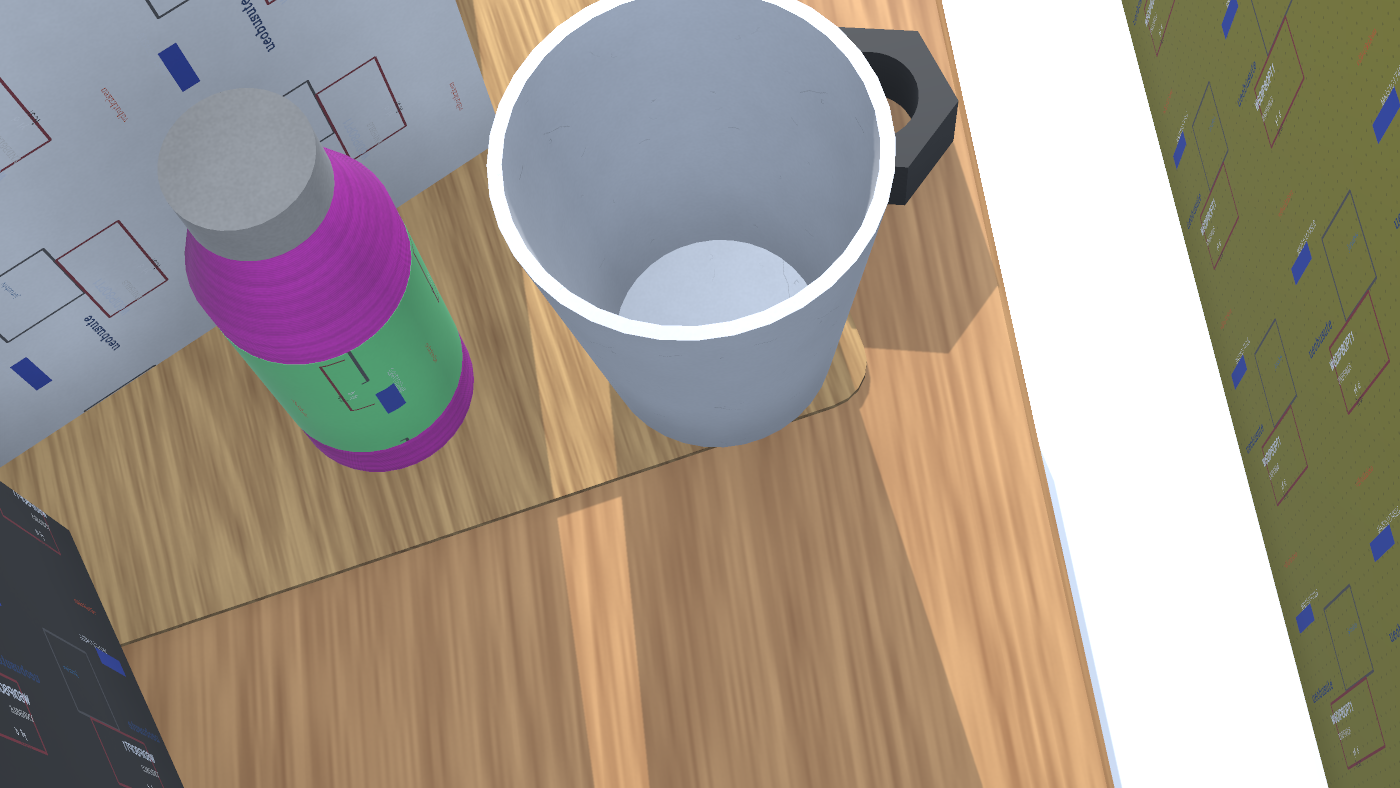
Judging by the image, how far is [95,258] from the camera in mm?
396

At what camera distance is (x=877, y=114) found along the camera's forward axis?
1.147ft

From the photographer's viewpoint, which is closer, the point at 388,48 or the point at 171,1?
the point at 171,1

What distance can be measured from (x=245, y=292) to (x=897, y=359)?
0.163m

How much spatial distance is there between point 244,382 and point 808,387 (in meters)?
0.143

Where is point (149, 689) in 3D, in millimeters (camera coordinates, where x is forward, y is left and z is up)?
(419, 130, -70)

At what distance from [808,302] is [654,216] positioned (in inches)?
3.94

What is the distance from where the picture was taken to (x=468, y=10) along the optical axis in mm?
478

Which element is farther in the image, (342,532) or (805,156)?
(342,532)

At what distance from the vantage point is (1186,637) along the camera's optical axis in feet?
3.586

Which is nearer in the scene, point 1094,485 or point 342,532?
point 342,532

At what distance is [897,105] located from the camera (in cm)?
46.1

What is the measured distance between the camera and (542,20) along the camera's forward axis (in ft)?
1.559

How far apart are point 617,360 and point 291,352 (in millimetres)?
66

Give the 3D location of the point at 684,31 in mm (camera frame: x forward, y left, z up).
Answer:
(374, 3, 76)

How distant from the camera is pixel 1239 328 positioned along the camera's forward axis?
1.093 metres

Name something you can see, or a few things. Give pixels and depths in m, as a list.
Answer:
- bottle [315, 281]: 0.347 m

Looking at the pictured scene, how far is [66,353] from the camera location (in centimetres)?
41.8
